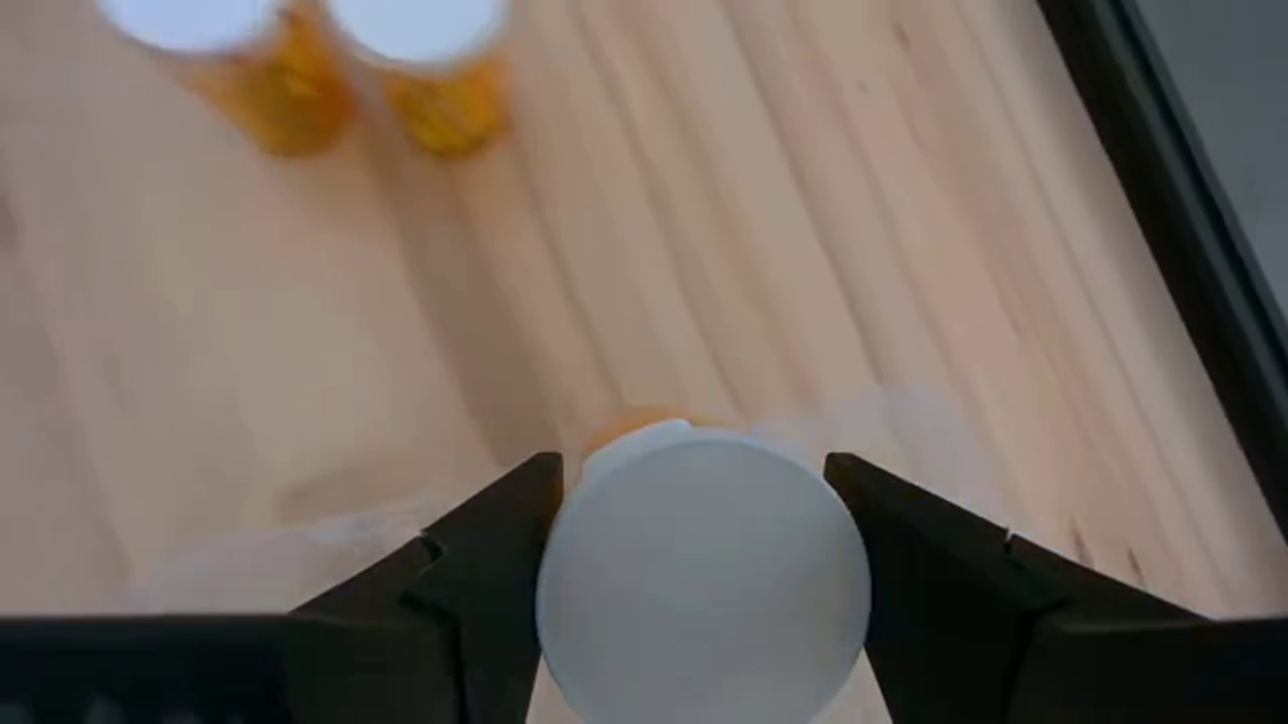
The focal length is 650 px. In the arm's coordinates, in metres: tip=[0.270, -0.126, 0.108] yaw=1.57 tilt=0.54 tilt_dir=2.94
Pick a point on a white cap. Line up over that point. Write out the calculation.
White cap: at (703, 554)
Going straight down, the gripper lands at: (704, 476)
Gap right in the picture ≈ -0.006 m
Gap up in the picture ≈ -0.010 m
Picture right, in the arm's axes = (cos(yaw), sin(yaw)) = (cos(1.57), sin(1.57)) = (0.001, 1.000)
Picture up, in the arm's axes = (-sin(yaw), cos(yaw)) = (-1.000, 0.001)
Move = gap right * picture right + gap up * picture up = -0.006 * (0.001, 1.000) + (-0.010) * (-1.000, 0.001) = (0.010, -0.006) m
Target = tip + move = (0.270, -0.126) + (0.010, -0.006) = (0.280, -0.132) m
Length of the move = sqrt(0.010^2 + (-0.006)^2) = 0.012 m
Lined up before the move (within 0.02 m)? 0.012 < 0.02, so yes
